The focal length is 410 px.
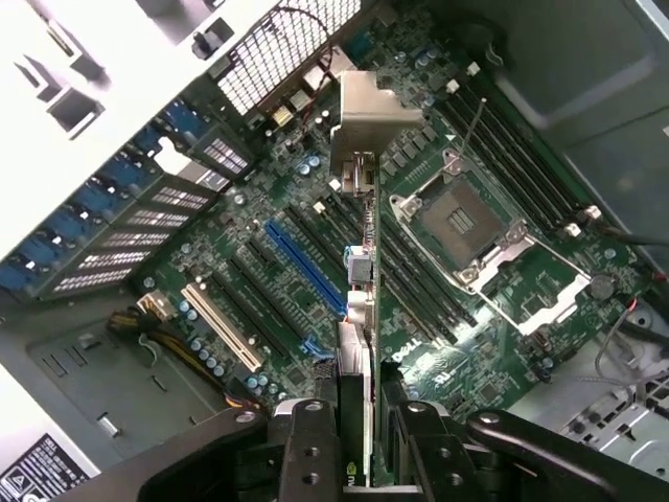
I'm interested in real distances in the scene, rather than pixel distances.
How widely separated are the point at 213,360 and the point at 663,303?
378mm

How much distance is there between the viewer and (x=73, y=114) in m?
0.315

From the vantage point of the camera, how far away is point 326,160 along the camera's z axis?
0.328m

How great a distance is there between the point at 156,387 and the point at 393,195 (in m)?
0.223

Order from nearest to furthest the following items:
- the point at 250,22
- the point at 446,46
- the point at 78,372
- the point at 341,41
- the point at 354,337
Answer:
1. the point at 354,337
2. the point at 250,22
3. the point at 78,372
4. the point at 341,41
5. the point at 446,46

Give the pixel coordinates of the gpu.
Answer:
(356,360)

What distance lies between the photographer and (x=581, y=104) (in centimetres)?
26.6

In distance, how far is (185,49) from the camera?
17.9cm

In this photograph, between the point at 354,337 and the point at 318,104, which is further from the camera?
the point at 318,104

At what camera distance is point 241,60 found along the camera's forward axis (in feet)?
0.743

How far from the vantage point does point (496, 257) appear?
0.322 m

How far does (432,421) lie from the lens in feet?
0.336

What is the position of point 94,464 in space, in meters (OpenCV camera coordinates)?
(-0.114, 0.100, 0.194)

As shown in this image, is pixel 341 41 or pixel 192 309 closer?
pixel 341 41

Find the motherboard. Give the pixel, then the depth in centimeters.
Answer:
(502, 283), 33.0 centimeters

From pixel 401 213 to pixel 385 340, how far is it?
103mm

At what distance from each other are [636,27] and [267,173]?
243 millimetres

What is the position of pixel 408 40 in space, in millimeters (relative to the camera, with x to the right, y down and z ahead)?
(59, -171, 324)

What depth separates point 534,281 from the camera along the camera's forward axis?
1.084ft
